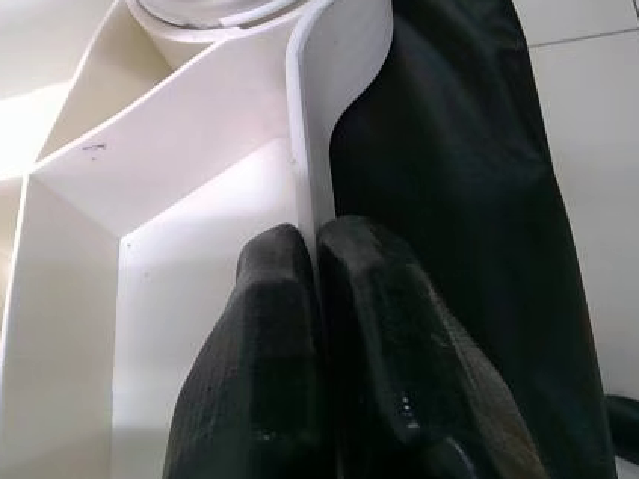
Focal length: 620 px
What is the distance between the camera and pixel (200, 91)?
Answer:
11.5 centimetres
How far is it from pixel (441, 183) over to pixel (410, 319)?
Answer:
6.5 centimetres
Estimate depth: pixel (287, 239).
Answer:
8.8 centimetres
